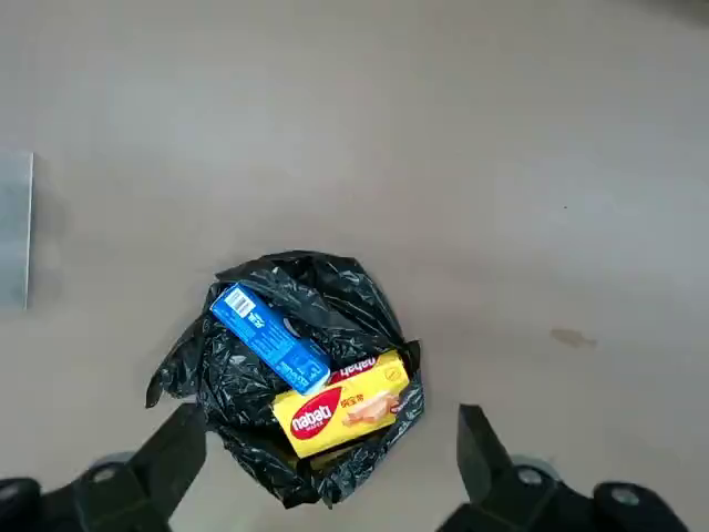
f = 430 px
[INFO] the yellow snack at (x=358, y=403) - width: 10 cm
[INFO] camera depth of the black bag: 60 cm
[INFO] the yellow snack at (x=358, y=403) overall length: 20 cm
